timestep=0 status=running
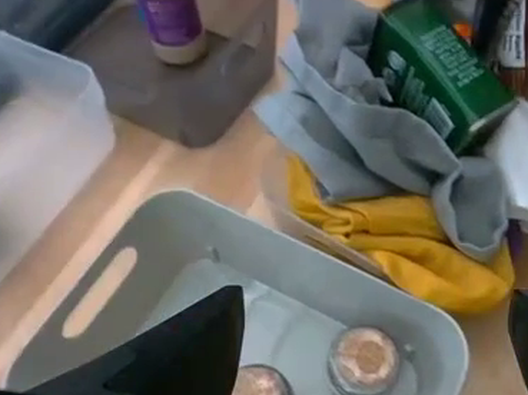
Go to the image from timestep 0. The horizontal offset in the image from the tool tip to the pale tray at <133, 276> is 0.125 m left.
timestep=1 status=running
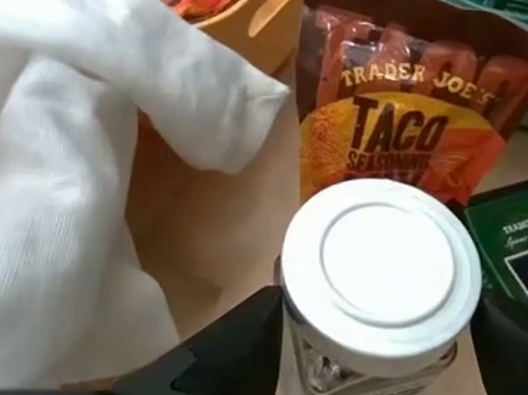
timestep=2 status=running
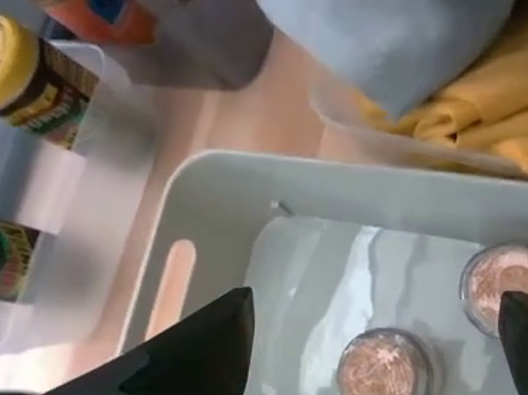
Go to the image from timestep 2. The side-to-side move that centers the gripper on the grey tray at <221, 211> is 0.063 m left.
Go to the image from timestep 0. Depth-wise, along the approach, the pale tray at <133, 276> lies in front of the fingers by 0.154 m.
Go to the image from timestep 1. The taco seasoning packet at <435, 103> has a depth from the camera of 0.153 m.
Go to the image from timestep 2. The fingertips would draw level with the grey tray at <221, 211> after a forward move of 0.130 m.
